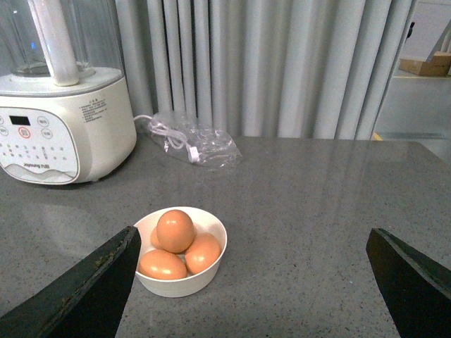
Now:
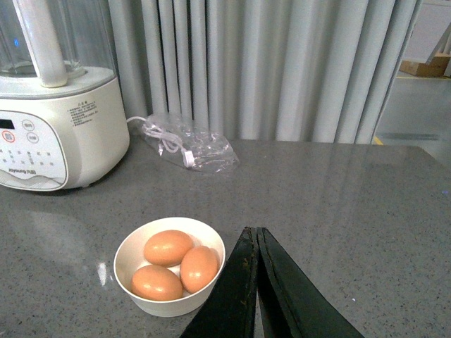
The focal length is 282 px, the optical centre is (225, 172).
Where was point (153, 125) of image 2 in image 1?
[158, 123]
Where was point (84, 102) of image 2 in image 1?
[95, 100]
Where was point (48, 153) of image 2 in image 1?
[61, 148]
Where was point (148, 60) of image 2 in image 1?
[154, 60]
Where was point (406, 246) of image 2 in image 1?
[402, 234]
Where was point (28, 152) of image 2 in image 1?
[42, 147]
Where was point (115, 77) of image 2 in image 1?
[123, 77]
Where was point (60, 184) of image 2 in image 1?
[72, 177]
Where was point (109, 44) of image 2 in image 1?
[117, 45]
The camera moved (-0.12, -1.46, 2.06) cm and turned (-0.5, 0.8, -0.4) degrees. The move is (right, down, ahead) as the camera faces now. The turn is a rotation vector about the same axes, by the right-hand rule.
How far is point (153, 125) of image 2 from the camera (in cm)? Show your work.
In image 1: (158, 123)
Lens distortion: small
With the camera's turn undone = (158, 123) rotated by (0.5, -0.8, 0.4) degrees = (154, 120)
Disparity in y = 120 - 125 = -5 px, too small to triangulate
Depth by eye: about 63.4 cm
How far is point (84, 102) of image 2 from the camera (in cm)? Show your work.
In image 1: (95, 100)
Lens distortion: small
With the camera's turn undone = (95, 100) rotated by (0.5, -0.8, 0.4) degrees = (90, 96)
Disparity in x = 90 - 84 = 6 px, too small to triangulate
Depth by eye: about 41.6 cm
